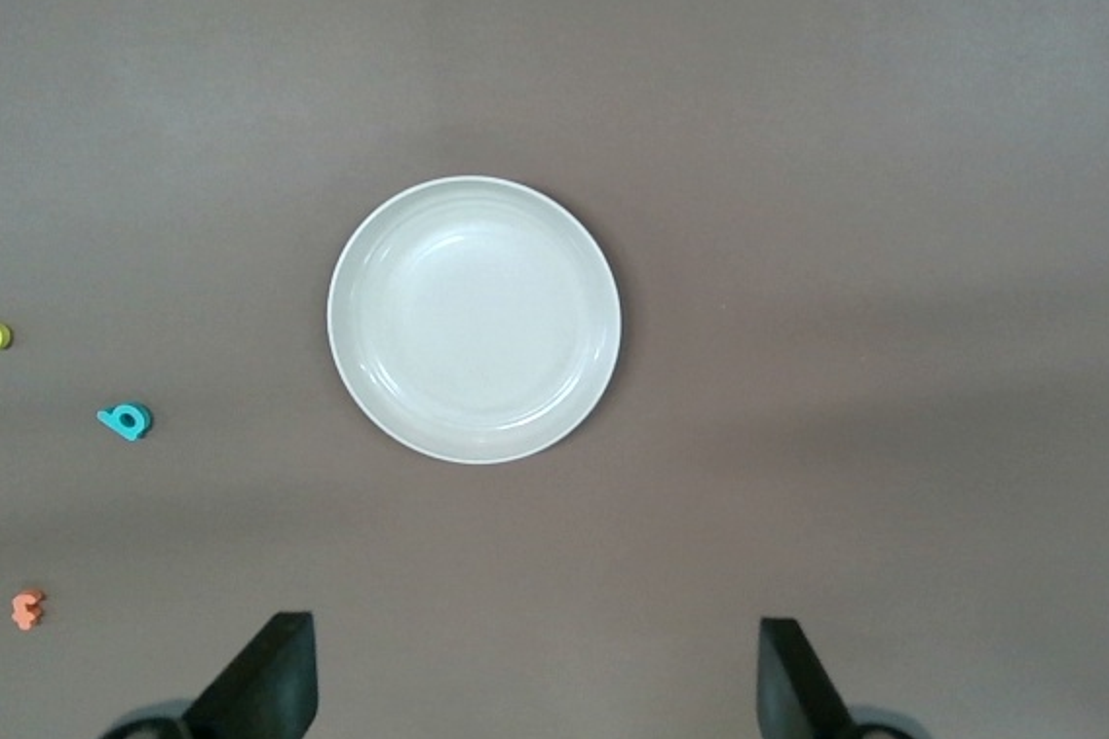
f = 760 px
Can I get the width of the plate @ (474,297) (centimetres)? 20.0 cm
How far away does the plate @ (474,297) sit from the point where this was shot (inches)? 20.8 in
